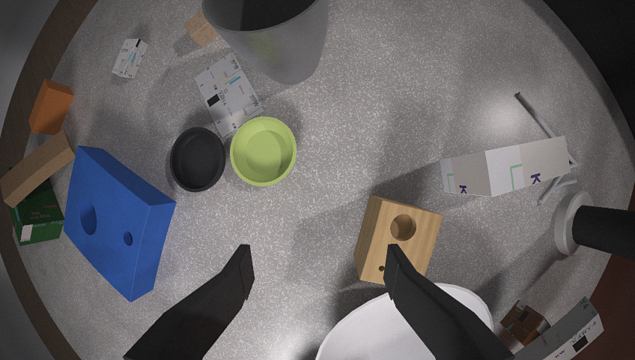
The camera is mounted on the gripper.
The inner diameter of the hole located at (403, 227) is 20 mm.
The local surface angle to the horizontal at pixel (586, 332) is 19 deg.
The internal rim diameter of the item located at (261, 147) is 59 mm.
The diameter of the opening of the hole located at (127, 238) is 16 mm.
